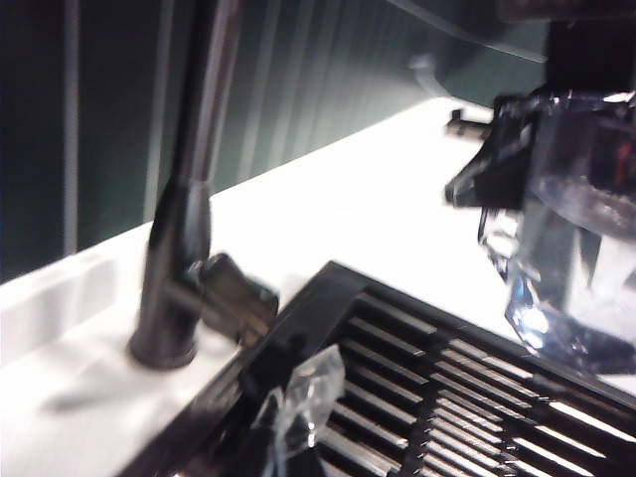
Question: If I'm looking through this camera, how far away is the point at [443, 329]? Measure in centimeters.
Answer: 47.4 centimeters

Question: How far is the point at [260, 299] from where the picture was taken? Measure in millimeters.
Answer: 264 millimeters

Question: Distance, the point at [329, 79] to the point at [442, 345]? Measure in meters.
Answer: 0.389 meters

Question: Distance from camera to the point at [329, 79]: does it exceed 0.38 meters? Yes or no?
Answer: Yes

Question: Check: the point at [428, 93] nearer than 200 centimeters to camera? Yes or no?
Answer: Yes

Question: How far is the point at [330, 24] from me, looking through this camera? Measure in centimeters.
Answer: 56.3 centimeters

